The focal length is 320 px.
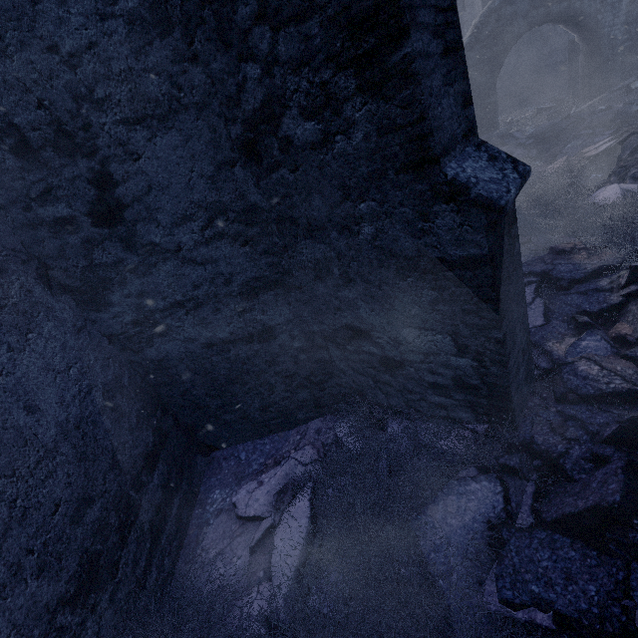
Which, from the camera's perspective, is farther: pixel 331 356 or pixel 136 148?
pixel 331 356

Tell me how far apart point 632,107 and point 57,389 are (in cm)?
1142

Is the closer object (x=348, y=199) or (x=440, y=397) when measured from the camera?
(x=348, y=199)

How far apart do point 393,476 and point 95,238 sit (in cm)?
314

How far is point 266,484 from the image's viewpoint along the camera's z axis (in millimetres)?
3217

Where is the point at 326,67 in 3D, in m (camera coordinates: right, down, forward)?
(0.04, -1.29, 1.64)

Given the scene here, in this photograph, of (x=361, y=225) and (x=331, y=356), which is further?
(x=331, y=356)

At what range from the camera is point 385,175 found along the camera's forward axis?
1.80m

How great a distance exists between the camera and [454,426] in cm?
262

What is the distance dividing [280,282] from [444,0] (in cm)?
206

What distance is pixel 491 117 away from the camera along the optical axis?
1071 centimetres

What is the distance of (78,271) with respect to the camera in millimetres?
2812

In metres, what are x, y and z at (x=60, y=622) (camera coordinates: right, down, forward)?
(-1.64, 1.93, 2.02)

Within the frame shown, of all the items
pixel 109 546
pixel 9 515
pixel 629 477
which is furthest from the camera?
pixel 109 546

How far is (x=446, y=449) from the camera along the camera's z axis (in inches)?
97.7

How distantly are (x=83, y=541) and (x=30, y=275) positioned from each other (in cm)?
211

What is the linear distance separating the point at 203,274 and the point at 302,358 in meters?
1.27

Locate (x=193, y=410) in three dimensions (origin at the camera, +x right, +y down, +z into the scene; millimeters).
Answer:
(-1444, 1053, 3682)

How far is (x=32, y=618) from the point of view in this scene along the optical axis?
1906 millimetres

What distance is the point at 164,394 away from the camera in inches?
140

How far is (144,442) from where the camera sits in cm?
312

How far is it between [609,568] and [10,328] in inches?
157

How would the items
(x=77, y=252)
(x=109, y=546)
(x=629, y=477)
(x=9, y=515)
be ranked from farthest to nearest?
(x=77, y=252)
(x=109, y=546)
(x=9, y=515)
(x=629, y=477)
